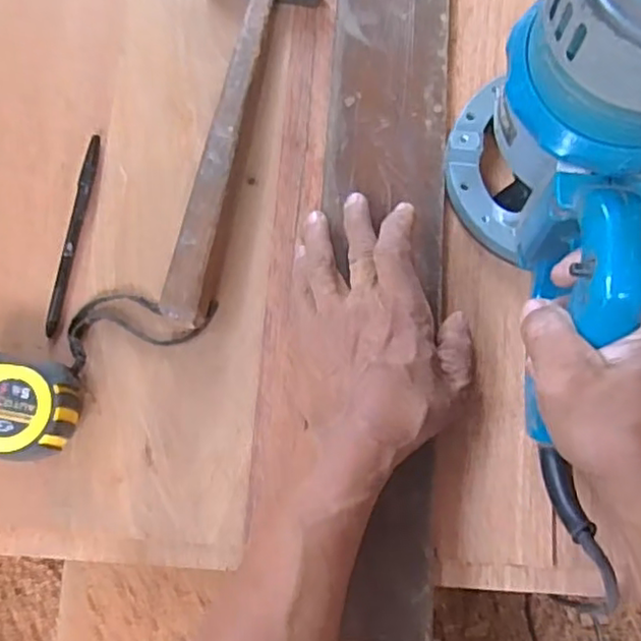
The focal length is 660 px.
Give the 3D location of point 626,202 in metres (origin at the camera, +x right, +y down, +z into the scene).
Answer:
(0.150, -0.058, 0.321)

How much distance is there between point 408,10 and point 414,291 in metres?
0.235

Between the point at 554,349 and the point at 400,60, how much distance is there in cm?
26.4

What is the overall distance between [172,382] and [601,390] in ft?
0.892

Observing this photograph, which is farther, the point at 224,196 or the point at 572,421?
the point at 224,196

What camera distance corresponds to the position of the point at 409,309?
390 millimetres

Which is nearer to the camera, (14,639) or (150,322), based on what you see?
(150,322)

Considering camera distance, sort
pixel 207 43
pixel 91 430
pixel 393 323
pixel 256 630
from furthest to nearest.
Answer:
pixel 207 43 > pixel 91 430 > pixel 393 323 > pixel 256 630

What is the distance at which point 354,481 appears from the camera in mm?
356

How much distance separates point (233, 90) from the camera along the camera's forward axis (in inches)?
18.54

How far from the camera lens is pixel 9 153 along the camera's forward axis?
492 mm

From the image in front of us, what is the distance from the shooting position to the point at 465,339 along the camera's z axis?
42.1 centimetres

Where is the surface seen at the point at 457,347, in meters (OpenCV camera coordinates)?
(0.087, 0.017, 0.418)

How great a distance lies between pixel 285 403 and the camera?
44.3 cm

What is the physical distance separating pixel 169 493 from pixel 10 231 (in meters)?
0.221

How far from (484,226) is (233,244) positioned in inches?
6.89

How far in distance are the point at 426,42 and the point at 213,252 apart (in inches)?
8.78

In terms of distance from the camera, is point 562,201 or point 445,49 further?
point 445,49

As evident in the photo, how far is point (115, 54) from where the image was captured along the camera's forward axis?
50.2 centimetres

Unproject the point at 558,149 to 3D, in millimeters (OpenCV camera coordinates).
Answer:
(125, -90, 344)

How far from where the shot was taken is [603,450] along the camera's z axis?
31.1cm

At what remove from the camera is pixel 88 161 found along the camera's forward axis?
483mm

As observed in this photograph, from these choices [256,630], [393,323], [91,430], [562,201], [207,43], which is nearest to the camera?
[256,630]
